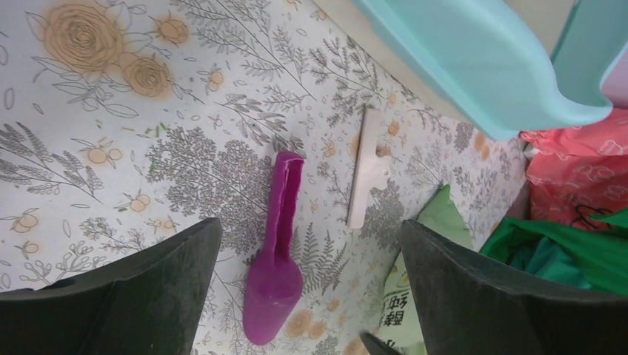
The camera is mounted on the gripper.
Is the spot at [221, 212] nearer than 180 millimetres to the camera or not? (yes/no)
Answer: no
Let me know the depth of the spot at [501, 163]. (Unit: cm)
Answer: roughly 63.5 centimetres
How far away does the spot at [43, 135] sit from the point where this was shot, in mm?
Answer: roughly 204 millimetres
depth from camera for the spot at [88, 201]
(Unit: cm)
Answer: roughly 23.0 centimetres
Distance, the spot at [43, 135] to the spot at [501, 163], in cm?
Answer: roughly 70.0 centimetres
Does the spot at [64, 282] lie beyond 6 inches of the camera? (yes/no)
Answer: no
